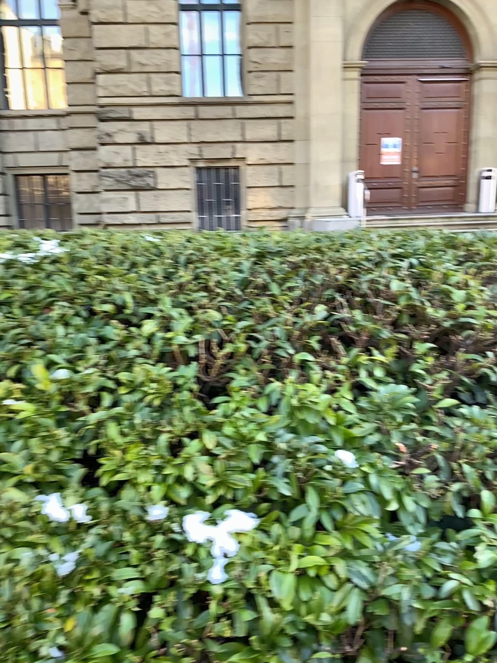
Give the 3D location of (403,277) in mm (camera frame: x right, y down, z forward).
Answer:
(660, -198, 2312)

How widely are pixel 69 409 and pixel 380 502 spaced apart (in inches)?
35.9

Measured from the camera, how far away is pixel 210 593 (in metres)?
1.27

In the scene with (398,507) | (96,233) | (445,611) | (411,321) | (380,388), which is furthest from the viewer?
(96,233)

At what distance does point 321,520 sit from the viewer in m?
1.37

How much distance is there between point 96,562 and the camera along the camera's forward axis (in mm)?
1285

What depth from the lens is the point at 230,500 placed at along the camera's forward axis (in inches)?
56.7

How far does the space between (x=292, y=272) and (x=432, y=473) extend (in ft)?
3.53

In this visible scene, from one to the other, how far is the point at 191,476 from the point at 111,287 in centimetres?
89

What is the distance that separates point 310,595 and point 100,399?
0.80 meters

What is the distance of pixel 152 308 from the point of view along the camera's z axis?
1.97 m

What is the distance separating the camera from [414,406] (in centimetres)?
177

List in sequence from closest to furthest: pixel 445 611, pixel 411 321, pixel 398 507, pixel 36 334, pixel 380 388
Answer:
pixel 445 611 → pixel 398 507 → pixel 380 388 → pixel 36 334 → pixel 411 321

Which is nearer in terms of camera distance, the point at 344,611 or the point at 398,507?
the point at 344,611

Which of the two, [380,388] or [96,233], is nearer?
[380,388]

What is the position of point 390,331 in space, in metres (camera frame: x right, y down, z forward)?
(0.61, 0.03, 2.34)

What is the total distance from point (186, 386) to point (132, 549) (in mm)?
526

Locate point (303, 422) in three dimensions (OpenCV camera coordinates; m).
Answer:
(0.16, 0.28, 1.59)

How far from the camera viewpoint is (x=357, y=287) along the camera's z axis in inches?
89.8

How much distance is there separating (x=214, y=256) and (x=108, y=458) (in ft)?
3.59

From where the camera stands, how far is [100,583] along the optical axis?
1.25 m

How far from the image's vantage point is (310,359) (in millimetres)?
1825

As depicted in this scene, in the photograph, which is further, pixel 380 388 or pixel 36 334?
pixel 36 334
